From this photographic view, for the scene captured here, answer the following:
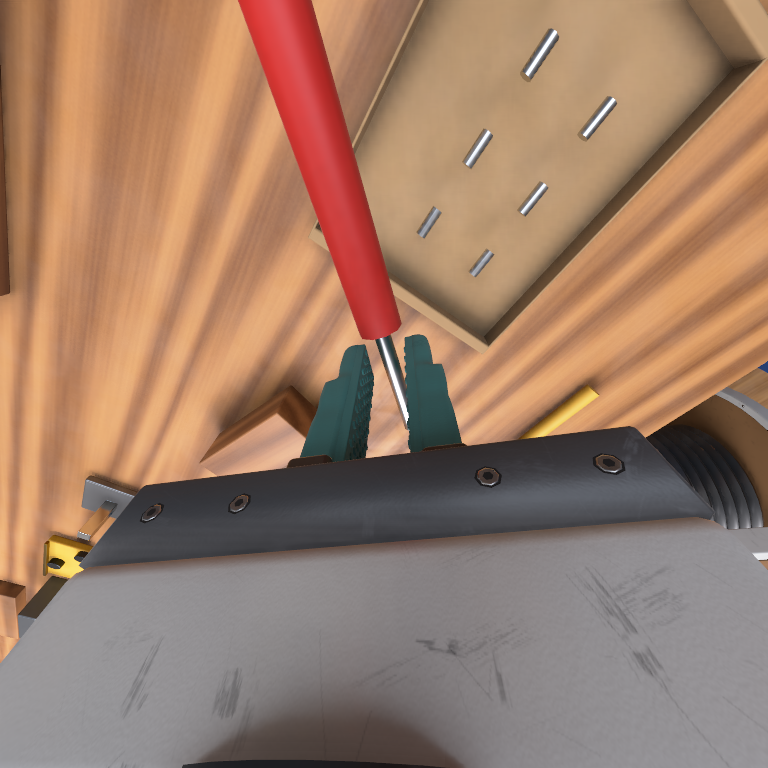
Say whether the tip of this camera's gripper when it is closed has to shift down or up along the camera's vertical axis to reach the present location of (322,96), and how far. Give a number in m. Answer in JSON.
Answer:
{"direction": "up", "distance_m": 0.073}

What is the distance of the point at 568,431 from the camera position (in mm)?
366

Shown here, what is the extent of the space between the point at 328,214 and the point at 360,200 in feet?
0.040

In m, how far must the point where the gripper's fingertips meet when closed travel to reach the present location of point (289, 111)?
0.096

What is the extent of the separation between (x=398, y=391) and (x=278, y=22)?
0.423ft

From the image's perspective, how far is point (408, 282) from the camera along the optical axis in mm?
275

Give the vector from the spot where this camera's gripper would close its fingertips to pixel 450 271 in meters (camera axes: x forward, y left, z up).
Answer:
(0.116, -0.055, 0.084)

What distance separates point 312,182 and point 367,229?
23 millimetres

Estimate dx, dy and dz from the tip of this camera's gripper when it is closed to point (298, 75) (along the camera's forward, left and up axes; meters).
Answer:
(-0.063, 0.027, 0.075)

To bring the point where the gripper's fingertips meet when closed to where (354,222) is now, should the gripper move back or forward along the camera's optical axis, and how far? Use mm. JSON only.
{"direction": "back", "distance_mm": 42}

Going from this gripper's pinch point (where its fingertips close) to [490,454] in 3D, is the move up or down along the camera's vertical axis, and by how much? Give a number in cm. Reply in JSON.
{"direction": "down", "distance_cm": 2.7}

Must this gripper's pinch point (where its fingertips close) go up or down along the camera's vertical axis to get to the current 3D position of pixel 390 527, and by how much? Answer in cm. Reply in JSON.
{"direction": "down", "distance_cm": 3.7}

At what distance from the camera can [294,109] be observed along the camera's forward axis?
0.093 metres

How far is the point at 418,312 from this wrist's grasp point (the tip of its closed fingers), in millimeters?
153

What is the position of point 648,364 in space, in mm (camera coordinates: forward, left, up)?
(313, -266, 20)

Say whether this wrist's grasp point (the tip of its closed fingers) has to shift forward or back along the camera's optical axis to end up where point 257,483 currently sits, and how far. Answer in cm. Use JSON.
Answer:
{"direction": "back", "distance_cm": 8.4}

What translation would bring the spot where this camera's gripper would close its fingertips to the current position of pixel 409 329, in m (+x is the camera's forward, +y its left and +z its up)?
(0.150, -0.022, 0.040)

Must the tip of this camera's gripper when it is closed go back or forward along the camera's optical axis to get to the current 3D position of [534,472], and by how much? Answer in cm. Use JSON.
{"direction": "back", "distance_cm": 9.6}

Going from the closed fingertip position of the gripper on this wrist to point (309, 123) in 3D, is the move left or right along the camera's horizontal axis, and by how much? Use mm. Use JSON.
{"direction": "left", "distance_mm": 25}

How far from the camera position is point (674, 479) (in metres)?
0.050
